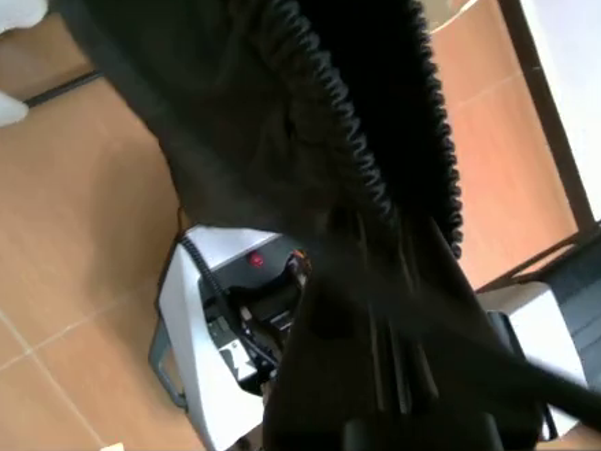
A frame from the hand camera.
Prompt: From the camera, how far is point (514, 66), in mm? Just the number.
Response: 1419

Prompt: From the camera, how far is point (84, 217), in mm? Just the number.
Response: 1172

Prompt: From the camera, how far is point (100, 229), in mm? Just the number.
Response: 1186

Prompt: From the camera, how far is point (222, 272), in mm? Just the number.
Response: 1014

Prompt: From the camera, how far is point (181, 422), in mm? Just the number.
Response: 1297

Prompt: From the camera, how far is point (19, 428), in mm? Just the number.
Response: 1196

